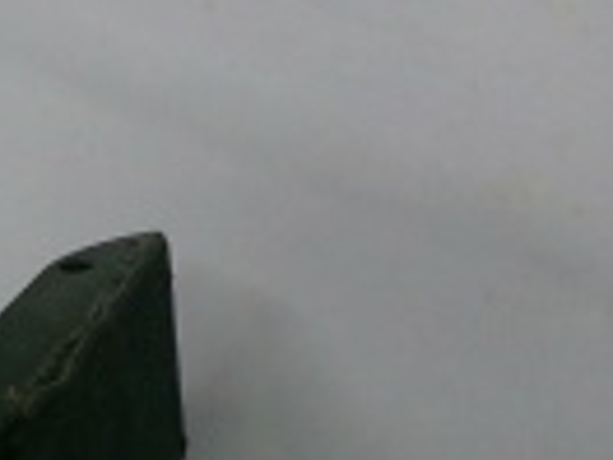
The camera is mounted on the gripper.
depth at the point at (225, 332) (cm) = 11.2
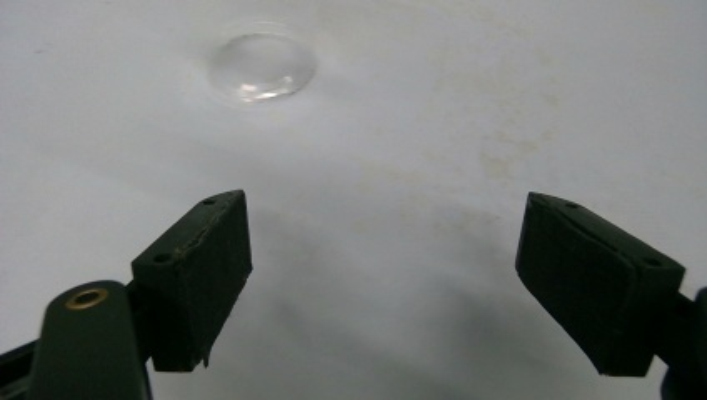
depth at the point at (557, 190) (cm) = 13.8
